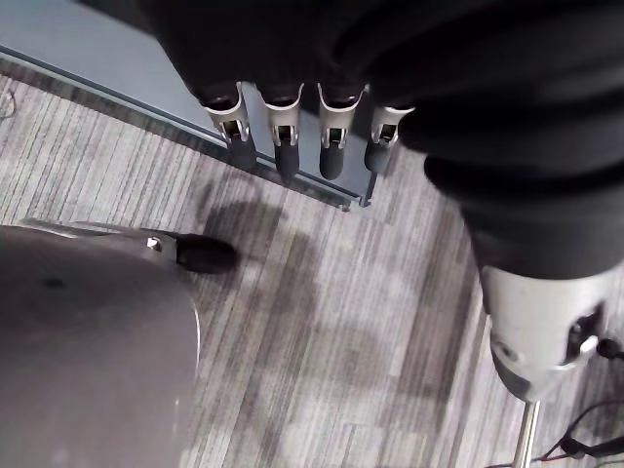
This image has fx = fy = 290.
Looking through the camera, the surface at (x=561, y=420) is about 930 mm away.
The distance between the lens and the surface at (x=608, y=226) is 65 mm.
The z-distance from the camera to the surface at (x=367, y=83) is 71 mm.
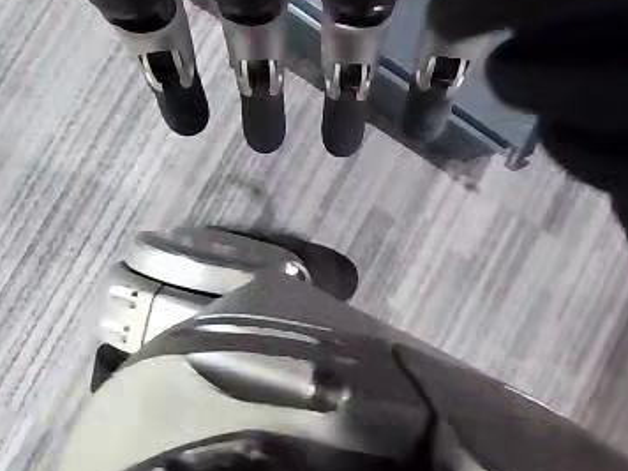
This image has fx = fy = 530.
Looking through the camera, the surface at (x=99, y=434) is about 130 mm away.
The distance between the lens and the surface at (x=82, y=200) is 554 mm.
The z-distance from the camera to the surface at (x=309, y=314) is 187 mm.
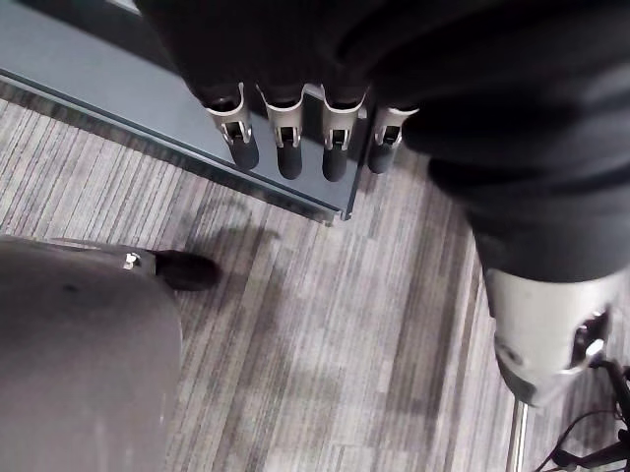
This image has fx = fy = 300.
Looking through the camera, the surface at (x=490, y=158) is about 62 mm away.
The distance between the lens and the surface at (x=34, y=80) is 379 mm.
The z-distance from the camera to the surface at (x=302, y=301) is 638 mm.
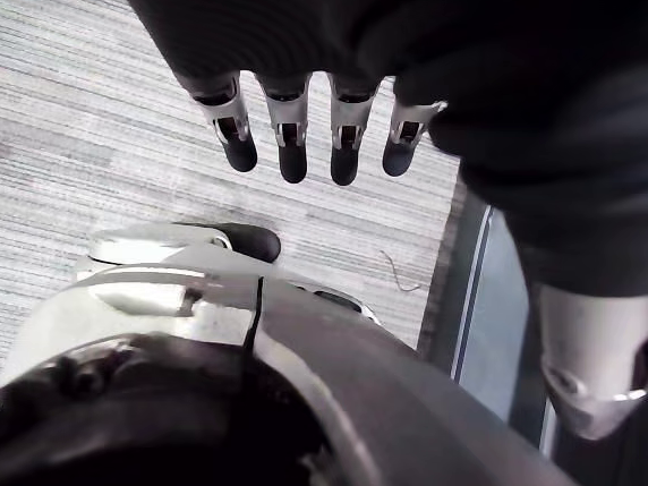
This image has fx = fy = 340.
Looking through the camera, the surface at (x=111, y=202) is about 549 mm away.
The distance between the lens and the surface at (x=227, y=190) is 583 mm.
The z-distance from the camera to the surface at (x=162, y=0) is 71 mm.
